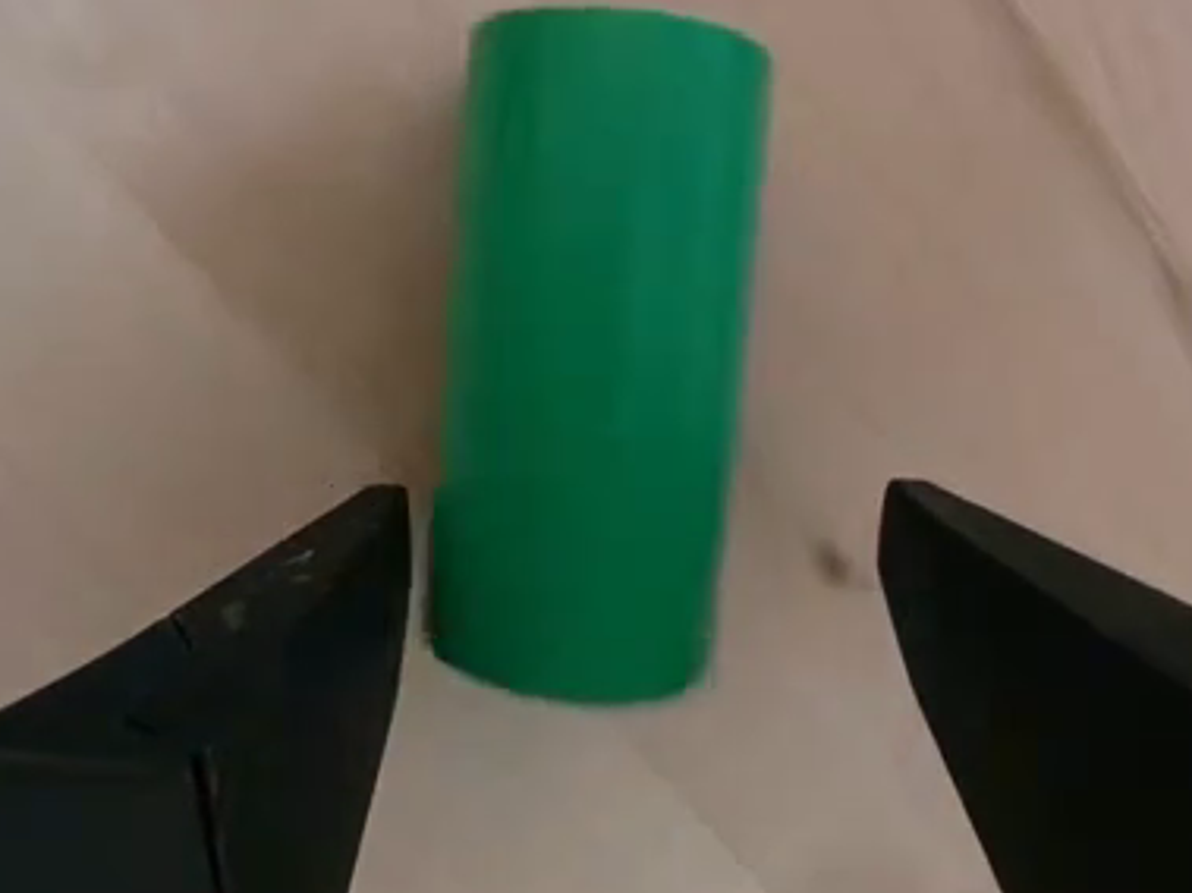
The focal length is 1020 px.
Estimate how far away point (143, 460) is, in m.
0.102
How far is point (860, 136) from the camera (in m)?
0.113
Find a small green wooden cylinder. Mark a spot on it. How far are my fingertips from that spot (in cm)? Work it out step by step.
Where the fingertips would meet: at (637, 536), depth ~ 11.0 cm
Small green wooden cylinder: at (599, 350), depth ~ 8.9 cm
Forward = object depth - fingertip depth = 8.9 - 11.0 = -2.1 cm
Right of the fingertips ~ -0.5 cm
Down from the fingertips ~ -2.0 cm
Distance = sqrt(forward**2 + right**2 + down**2) = sqrt((-2.1)**2 + (-0.5)**2 + (-2.0)**2) = 2.9 cm
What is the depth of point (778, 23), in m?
0.110
